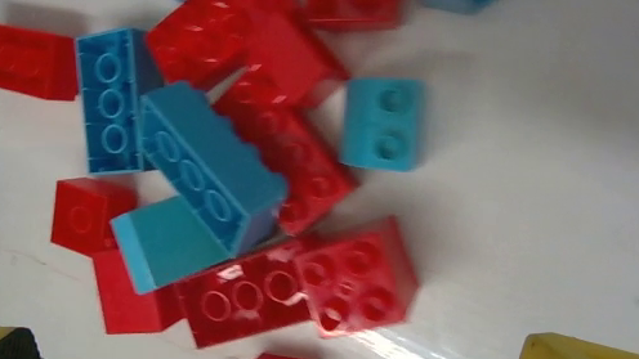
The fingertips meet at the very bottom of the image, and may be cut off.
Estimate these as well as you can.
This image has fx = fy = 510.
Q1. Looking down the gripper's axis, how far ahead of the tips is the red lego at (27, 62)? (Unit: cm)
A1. 17.4 cm

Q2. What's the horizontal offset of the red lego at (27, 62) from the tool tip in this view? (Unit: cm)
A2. 12.1 cm to the left

